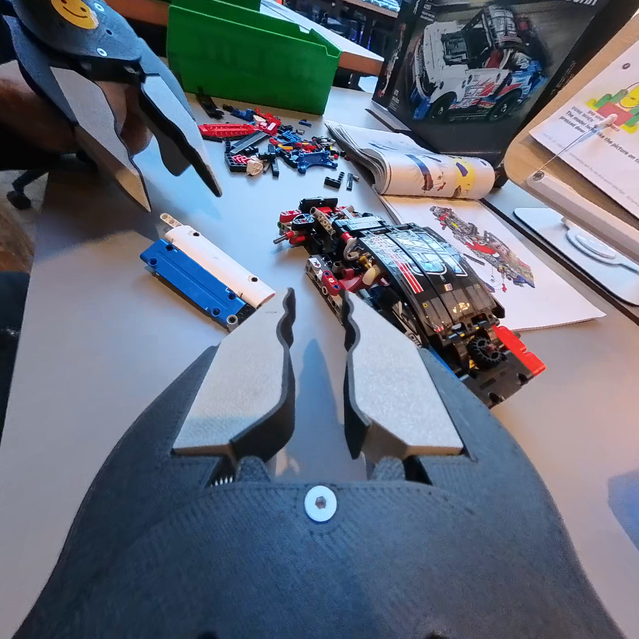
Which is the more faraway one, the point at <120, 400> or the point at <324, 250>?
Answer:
The point at <324, 250>
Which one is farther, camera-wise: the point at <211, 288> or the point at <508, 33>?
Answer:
The point at <508, 33>
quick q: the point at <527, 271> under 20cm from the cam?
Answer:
Nope
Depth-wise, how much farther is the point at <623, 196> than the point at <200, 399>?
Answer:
24.2cm
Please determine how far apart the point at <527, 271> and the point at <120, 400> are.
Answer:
44.1cm
